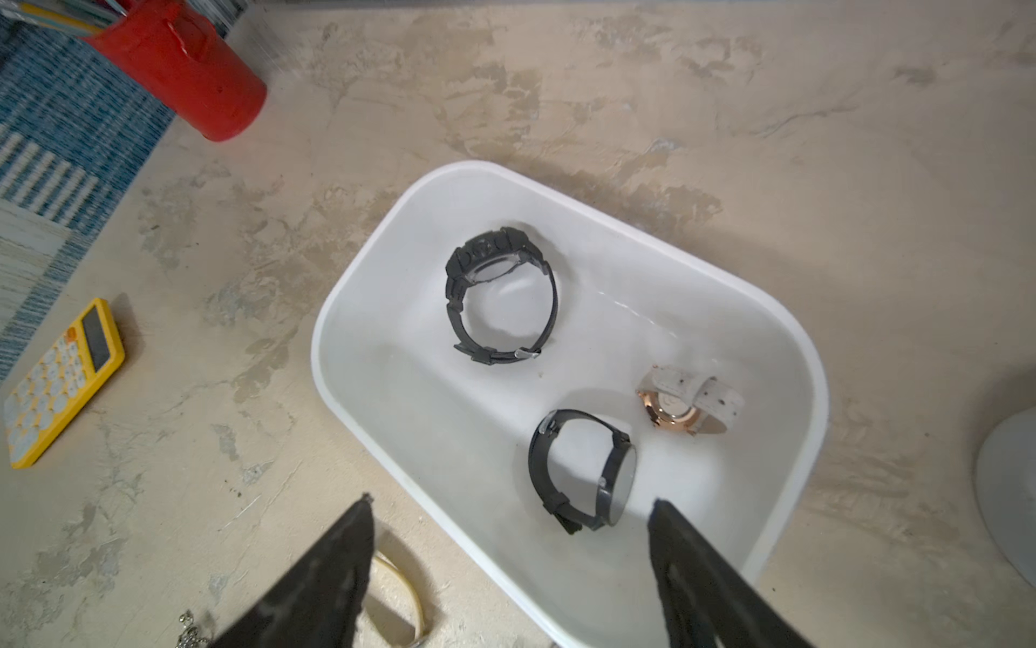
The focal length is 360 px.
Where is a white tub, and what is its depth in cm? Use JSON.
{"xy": [444, 414], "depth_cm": 25.3}
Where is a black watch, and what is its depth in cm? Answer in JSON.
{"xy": [494, 252], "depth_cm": 23.0}
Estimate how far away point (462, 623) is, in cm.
21.5
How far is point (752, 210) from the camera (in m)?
0.246
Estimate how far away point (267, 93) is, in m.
0.431
